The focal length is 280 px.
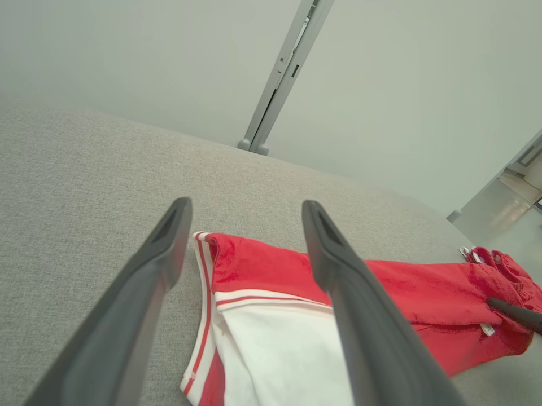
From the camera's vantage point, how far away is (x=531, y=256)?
7.040ft

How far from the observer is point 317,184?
536 millimetres

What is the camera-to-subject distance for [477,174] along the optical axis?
1.181 m

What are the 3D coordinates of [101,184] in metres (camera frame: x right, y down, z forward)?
(-0.192, -0.021, 0.292)

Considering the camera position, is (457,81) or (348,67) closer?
(348,67)

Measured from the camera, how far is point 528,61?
0.912m

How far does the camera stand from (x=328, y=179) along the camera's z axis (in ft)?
1.897

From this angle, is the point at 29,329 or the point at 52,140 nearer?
the point at 29,329

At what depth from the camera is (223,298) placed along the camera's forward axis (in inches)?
10.10

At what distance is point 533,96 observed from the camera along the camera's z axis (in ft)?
3.268

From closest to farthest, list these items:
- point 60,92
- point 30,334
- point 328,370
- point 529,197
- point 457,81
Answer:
1. point 30,334
2. point 328,370
3. point 60,92
4. point 457,81
5. point 529,197

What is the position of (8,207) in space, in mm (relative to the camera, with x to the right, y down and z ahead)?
(-242, 5, 223)

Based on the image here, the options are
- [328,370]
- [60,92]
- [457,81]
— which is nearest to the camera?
[328,370]

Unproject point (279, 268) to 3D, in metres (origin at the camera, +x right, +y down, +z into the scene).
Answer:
(0.010, 0.072, 0.308)

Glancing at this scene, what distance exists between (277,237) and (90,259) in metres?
0.211

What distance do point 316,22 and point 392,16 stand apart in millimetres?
213

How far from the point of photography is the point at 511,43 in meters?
0.865

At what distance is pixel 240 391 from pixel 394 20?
0.920 m

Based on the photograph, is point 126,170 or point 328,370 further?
point 126,170

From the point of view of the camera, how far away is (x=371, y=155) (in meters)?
1.034

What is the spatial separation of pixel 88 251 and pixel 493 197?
147.94 inches

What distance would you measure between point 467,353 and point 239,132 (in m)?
0.736

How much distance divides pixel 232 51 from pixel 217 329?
701 mm
